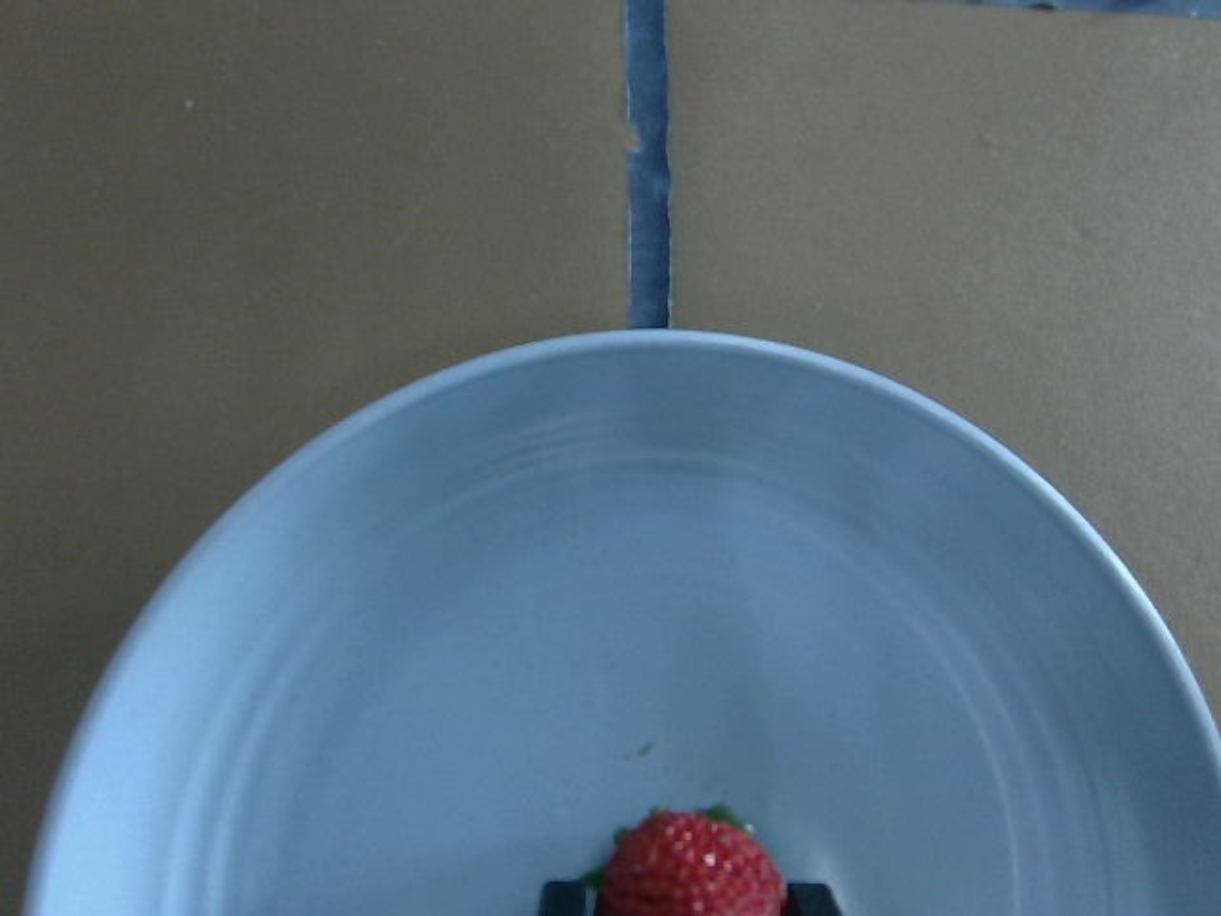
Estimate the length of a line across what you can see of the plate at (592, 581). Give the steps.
Physical size ≈ 17.7 cm
Opposite edges: (138, 623), (1160, 623)
Size in the image = 1160 − 138 = 1022 px
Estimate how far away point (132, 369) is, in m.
0.177
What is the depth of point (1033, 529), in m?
0.164
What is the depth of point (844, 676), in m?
0.173
